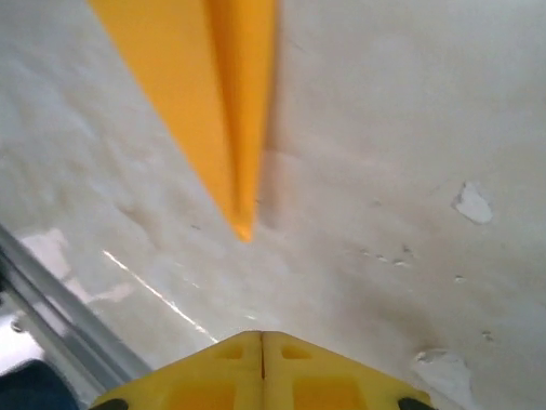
Prompt: What's the camera's distance to pixel (477, 50) (cm)?
Response: approx. 6.9 cm

Prompt: Distance of pixel (413, 321) from the lens (cm)?
Response: approx. 9.7 cm

Prompt: Looking at this photo, what's the depth of pixel (496, 365) (cm)?
Response: approx. 8.8 cm

Prompt: Camera distance of pixel (378, 101) (cm)?
Response: approx. 8.3 cm

Prompt: Report the point-to-point distance between pixel (189, 400) and pixel (496, 365). Report lengths in cm.
Response: approx. 6.2 cm

